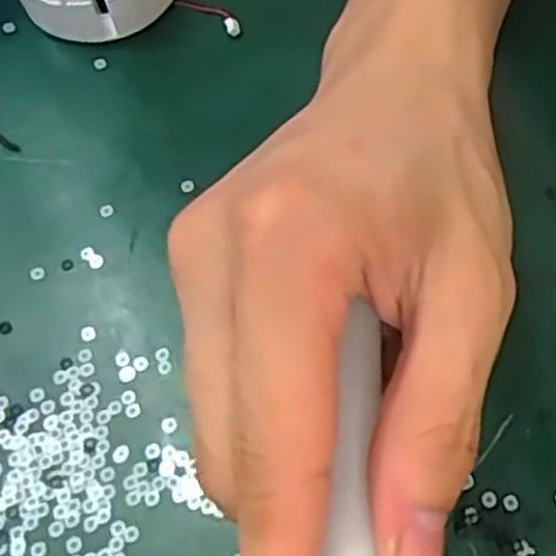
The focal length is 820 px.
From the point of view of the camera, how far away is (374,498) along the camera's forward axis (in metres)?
0.18

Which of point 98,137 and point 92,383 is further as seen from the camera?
point 98,137

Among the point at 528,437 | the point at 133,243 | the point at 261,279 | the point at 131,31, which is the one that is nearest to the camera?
the point at 261,279

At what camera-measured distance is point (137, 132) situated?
0.27m

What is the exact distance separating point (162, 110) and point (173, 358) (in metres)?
0.08

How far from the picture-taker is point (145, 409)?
0.24 meters

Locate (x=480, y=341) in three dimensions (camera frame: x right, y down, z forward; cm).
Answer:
(4.5, 1.4, 18.4)

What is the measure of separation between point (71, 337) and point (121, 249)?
0.092 feet

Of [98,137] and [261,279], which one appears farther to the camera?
[98,137]

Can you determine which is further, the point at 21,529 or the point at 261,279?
the point at 21,529

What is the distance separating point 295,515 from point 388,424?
2.8cm

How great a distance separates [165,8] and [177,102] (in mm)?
38

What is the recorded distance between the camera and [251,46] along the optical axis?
28.0 cm

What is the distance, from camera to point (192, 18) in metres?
0.28

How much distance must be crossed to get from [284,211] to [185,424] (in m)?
0.09

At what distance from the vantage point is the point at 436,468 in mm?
179

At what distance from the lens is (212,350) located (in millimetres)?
184

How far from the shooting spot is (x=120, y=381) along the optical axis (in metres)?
0.24

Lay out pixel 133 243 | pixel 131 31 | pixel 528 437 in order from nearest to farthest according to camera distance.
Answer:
1. pixel 528 437
2. pixel 133 243
3. pixel 131 31

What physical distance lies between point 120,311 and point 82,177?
0.155 ft

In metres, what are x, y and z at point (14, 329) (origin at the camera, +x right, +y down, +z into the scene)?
(-0.072, 0.012, 0.250)

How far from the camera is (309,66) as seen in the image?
270 mm

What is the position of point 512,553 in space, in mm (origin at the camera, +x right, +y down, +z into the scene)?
(61, 69, 219)
